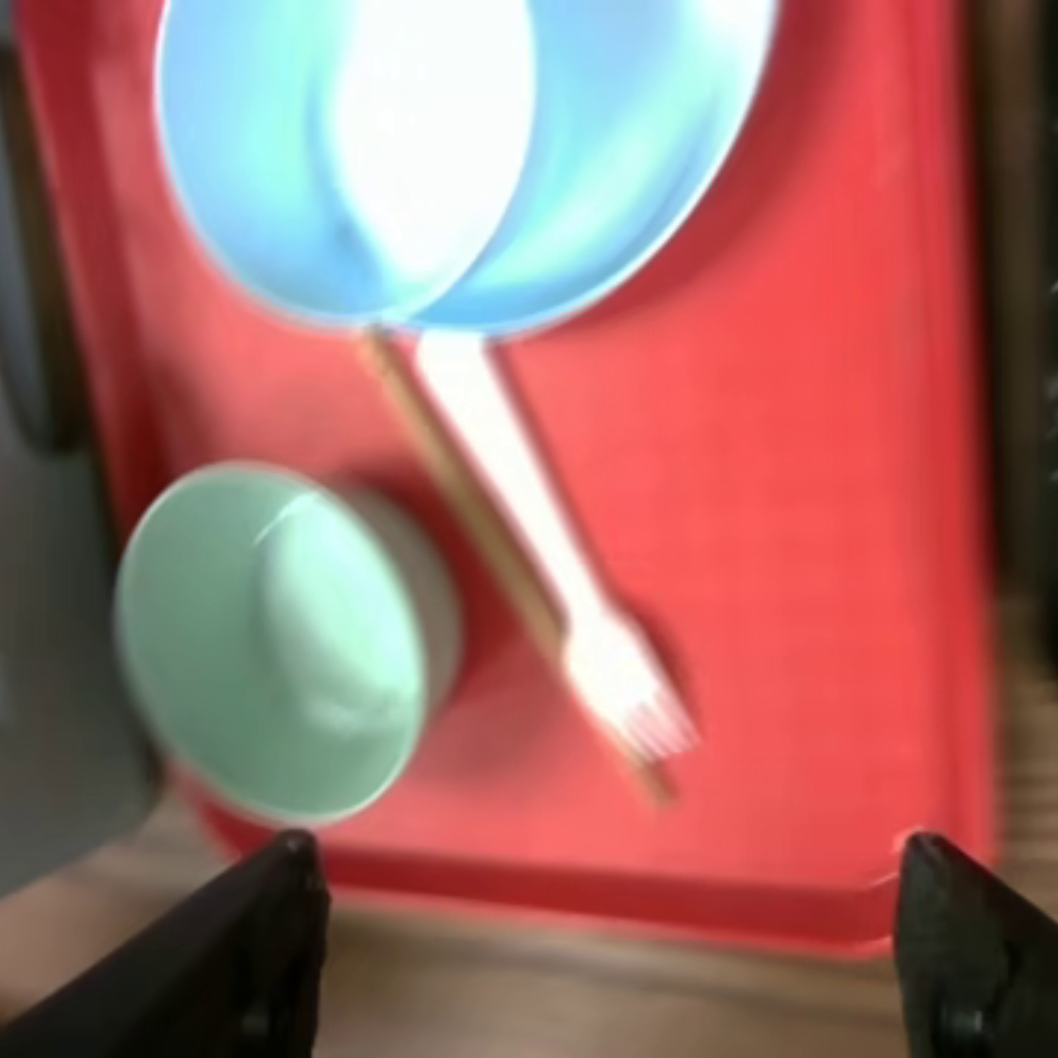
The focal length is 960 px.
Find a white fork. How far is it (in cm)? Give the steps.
Location: (612, 671)
Opposite edges: (432, 334), (659, 755)
Size in the image = √((659 − 432)² + (755 − 334)²) = 478 px
Physical size ≈ 15.4 cm
Distance = focal length × physical size / size in the image = 960 × 15.4 / 478 = 30.9 cm
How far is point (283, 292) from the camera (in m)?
0.279
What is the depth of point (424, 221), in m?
0.300
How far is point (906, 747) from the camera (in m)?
0.283
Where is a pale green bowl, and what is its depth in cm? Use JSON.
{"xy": [286, 615], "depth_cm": 35.0}
